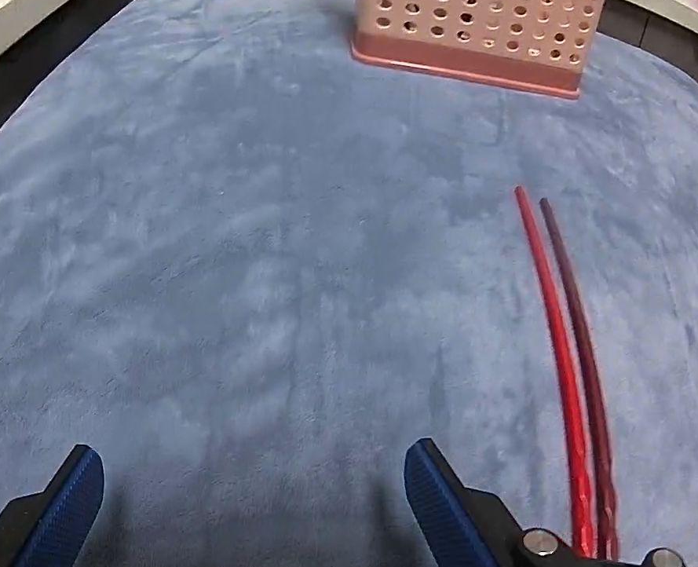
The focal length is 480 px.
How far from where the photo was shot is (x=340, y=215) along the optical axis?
220 mm

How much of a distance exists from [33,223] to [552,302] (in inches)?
9.78

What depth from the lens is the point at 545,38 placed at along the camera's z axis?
30.0cm

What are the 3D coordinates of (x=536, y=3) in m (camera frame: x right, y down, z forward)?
(0.140, -0.192, 0.279)

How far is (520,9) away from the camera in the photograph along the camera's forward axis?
286mm

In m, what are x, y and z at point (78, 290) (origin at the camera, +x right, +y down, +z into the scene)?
(-0.112, 0.002, 0.179)

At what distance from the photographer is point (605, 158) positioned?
289 mm

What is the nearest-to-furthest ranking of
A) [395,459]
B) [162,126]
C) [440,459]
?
[440,459] < [395,459] < [162,126]

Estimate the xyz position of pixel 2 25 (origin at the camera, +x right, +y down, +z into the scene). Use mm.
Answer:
(-278, -231, 290)

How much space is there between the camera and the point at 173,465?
0.142 meters

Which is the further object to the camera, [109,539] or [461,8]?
[461,8]

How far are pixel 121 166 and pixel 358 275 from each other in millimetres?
138

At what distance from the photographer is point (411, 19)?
297mm

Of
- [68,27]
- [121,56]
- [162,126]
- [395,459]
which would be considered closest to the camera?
[395,459]

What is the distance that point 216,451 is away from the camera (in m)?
0.147

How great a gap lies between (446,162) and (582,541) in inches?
7.62

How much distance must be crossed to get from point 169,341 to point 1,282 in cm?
9.2

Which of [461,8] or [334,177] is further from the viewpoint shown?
[461,8]

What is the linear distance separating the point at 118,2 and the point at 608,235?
1.973 feet

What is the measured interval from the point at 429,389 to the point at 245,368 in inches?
2.64

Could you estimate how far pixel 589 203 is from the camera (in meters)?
0.253

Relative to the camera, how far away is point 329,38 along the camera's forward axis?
0.345 meters
